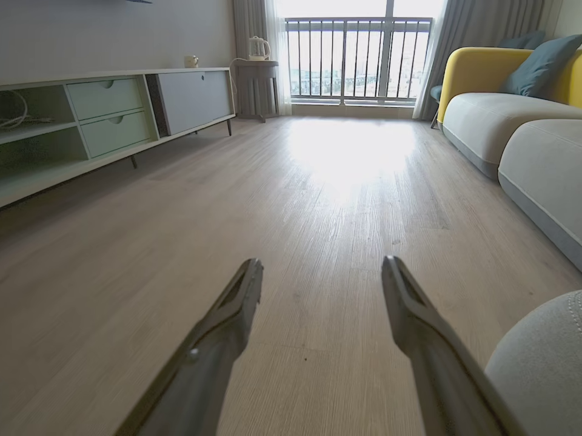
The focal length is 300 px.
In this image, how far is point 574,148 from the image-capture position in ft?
2.58

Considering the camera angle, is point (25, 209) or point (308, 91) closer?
point (25, 209)

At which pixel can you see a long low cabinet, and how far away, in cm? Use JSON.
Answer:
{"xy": [82, 121], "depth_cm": 124.6}

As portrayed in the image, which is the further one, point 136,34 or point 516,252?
point 136,34

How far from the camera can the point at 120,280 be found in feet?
2.85

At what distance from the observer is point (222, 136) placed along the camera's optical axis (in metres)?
2.43

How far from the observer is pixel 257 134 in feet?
8.16

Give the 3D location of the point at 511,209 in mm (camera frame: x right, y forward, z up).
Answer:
(885, 1119, 33)

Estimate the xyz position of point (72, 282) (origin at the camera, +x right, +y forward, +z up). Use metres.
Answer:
(-0.601, 0.871, -0.178)

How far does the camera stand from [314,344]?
2.080ft

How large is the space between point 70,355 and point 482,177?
67.15 inches

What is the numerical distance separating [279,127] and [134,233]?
192.7cm

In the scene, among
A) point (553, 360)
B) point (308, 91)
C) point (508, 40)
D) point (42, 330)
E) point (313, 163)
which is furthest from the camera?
point (308, 91)

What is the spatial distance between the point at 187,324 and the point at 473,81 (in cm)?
244.3

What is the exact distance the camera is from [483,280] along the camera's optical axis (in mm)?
774

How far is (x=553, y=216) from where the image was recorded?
0.84 m

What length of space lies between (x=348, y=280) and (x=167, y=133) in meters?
1.36

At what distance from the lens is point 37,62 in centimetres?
140.8
